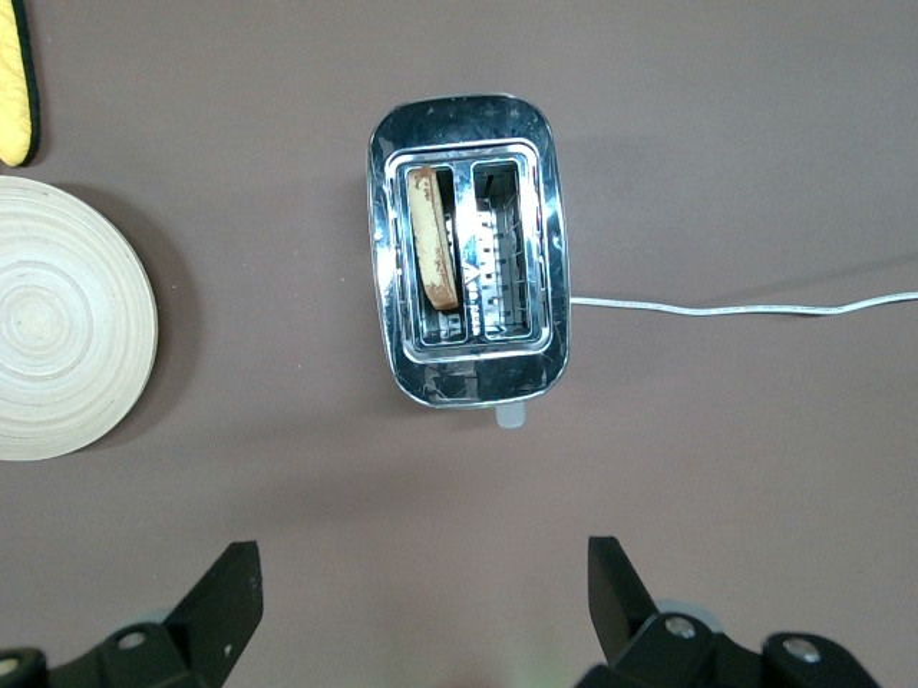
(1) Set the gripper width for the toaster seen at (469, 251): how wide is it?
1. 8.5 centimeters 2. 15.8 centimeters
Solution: 2
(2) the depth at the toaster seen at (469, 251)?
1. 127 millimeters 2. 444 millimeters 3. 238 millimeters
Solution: 2
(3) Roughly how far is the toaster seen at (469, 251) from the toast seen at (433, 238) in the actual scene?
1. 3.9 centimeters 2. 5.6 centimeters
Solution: 2
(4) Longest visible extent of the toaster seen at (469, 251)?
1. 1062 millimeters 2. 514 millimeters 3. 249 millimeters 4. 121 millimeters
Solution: 3
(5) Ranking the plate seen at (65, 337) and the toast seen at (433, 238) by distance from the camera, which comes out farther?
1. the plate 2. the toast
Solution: 1
